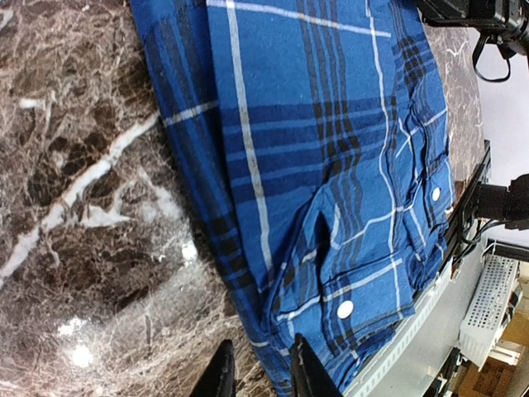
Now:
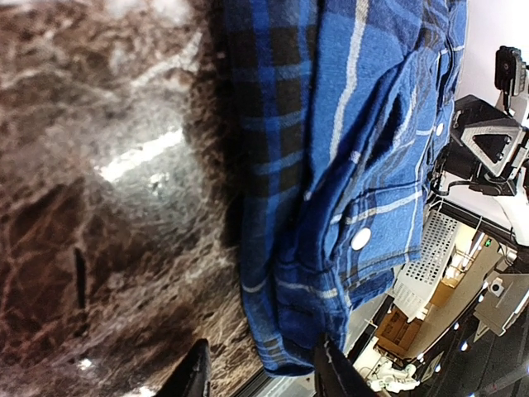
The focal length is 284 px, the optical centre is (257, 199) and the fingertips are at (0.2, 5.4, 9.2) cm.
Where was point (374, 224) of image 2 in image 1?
[354, 296]
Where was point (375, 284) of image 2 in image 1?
[375, 339]
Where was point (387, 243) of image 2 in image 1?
[373, 308]
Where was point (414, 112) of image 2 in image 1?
[346, 217]
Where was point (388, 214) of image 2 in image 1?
[364, 287]
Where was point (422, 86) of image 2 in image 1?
[350, 196]
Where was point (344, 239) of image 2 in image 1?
[327, 312]
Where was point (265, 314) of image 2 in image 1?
[273, 364]
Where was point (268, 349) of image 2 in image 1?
[282, 388]
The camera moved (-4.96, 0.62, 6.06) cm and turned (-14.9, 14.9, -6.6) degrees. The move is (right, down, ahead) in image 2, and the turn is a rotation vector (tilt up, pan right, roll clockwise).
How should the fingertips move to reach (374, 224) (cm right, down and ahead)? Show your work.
Same point in image 1: (354, 296)
Lens distortion: noticeable, but triangulation still works here
With the camera's turn undone = (354, 296) rotated by (14.9, -14.9, 6.6) degrees = (267, 221)
Parallax in x = 267 - 374 = -107 px
Pixels from centre = 267 - 257 = 10 px
Depth = (focal length * move right - pixels from centre * move ahead) / parallax = (284 * (-4.96) - 10 * 6.06) / (-107) = (-1408.64 - 60.6) / (-107) = -1469.24 / (-107) = 13.7 cm
Right of the camera ~ 6.0 cm
Down from the camera ~ 1.3 cm
From the fingertips = (right, down, depth) - fingertips = (6.0, 1.3, 13.7) - (0.2, 5.4, 9.2) = (5.8, -4.1, 4.5) cm
Between the fingers? no
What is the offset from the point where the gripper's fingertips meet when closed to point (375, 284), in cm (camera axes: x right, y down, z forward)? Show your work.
Same point in image 1: (375, 339)
Lens distortion: noticeable, but triangulation still works here
With the camera's turn undone = (375, 339) rotated by (14.9, -14.9, 6.6) degrees = (279, 257)
Parallax in x = 279 - 375 = -96 px
Pixels from centre = 279 - 257 = 22 px
Depth = (focal length * move right - pixels from centre * move ahead) / parallax = (284 * (-4.96) - 22 * 6.06) / (-96) = (-1408.64 - 133.32) / (-96) = -1541.96 / (-96) = 16.1 cm
Right of the camera ~ 7.3 cm
Down from the camera ~ 5.2 cm
From the fingertips = (right, down, depth) - fingertips = (7.3, 5.2, 16.1) - (0.2, 5.4, 9.2) = (7.1, -0.2, 6.9) cm
Between the fingers? no
